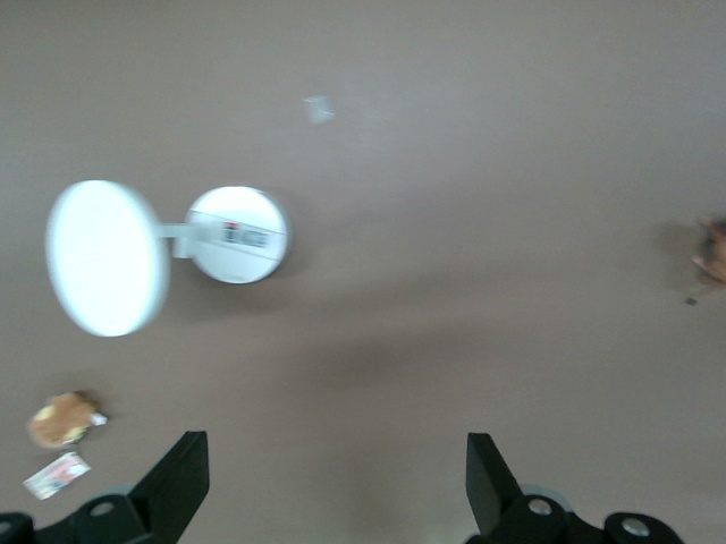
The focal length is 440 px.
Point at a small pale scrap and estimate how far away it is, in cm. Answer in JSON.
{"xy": [319, 108], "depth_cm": 52.6}
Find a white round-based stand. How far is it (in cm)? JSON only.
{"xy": [107, 254], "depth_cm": 31.9}
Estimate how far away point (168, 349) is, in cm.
59.5
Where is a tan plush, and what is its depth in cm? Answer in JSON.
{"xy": [61, 424], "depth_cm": 58.0}
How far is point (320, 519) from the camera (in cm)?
64.2
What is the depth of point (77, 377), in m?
0.607
